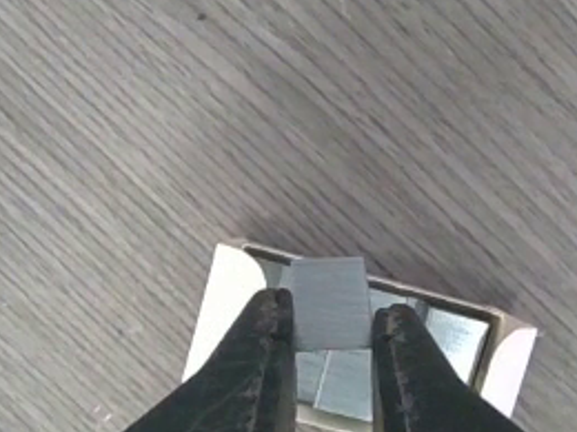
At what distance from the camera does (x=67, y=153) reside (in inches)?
7.85

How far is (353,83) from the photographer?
0.641ft

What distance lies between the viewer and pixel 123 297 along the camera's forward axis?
0.20 metres

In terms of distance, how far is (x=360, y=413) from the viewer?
0.19m

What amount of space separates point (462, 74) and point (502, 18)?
14mm

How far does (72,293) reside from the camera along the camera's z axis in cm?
20.3

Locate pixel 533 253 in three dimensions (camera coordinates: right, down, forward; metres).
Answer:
(0.052, 0.008, 0.198)

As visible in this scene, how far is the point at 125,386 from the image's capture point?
0.20m

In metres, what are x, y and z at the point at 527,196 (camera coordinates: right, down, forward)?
(0.050, -0.004, 0.197)

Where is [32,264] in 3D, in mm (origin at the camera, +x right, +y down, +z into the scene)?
(-52, 10, 203)

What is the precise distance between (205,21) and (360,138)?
0.129 feet

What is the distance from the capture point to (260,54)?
0.20 meters

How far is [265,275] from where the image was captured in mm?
184

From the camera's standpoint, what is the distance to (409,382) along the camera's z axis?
0.346 ft

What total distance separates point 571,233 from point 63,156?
106mm

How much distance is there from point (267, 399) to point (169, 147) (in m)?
0.10
